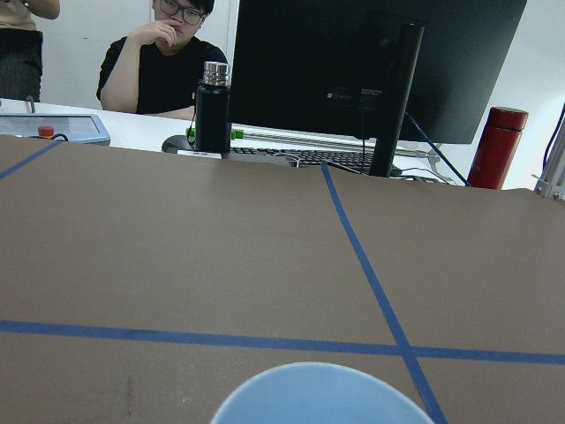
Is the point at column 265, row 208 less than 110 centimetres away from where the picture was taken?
yep
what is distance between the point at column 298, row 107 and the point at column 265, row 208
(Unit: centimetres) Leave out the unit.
31.3
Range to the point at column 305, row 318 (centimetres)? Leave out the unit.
30.4
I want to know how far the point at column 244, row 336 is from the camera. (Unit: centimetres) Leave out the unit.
27.7
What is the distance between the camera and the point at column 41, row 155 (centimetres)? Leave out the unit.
53.4
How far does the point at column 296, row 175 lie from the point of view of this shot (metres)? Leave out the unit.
0.602
